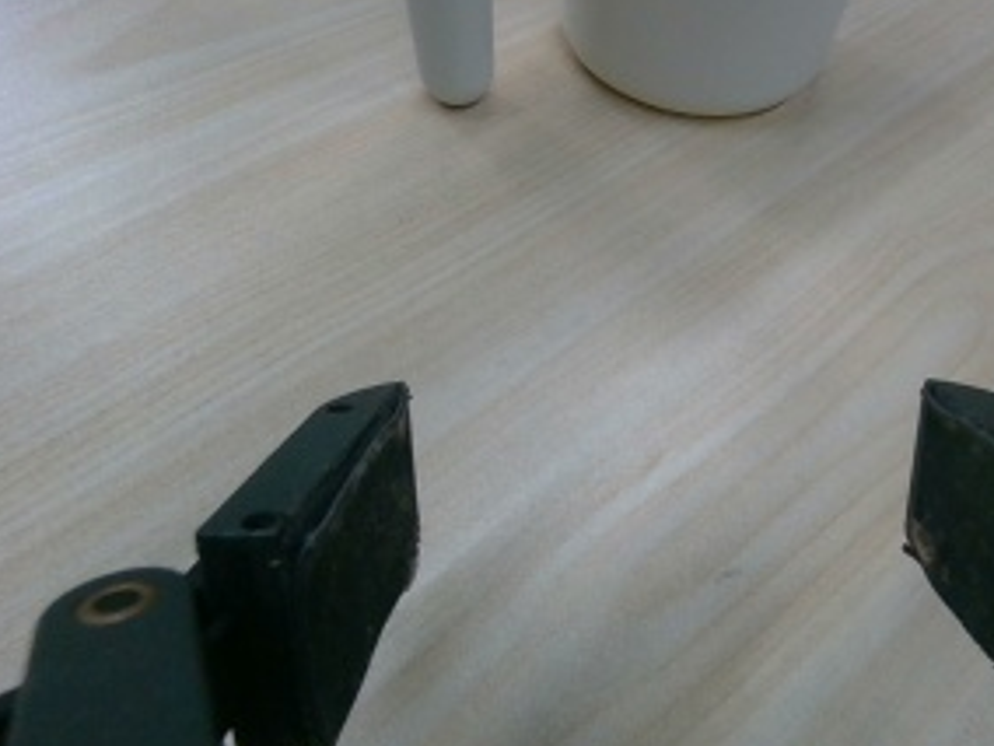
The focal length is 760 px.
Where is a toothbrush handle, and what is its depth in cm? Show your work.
Position in the image: (453, 68)
Edge pixels: (414, 29), (491, 29)
Size in the image = 491 - 414 = 77 px
Actual size ≈ 1.7 cm
Depth = focal length * actual size / size in the image = 760 * 1.7 / 77 = 16.8 cm
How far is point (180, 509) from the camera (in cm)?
12.4
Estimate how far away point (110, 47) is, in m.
0.18
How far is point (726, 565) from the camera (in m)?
0.13
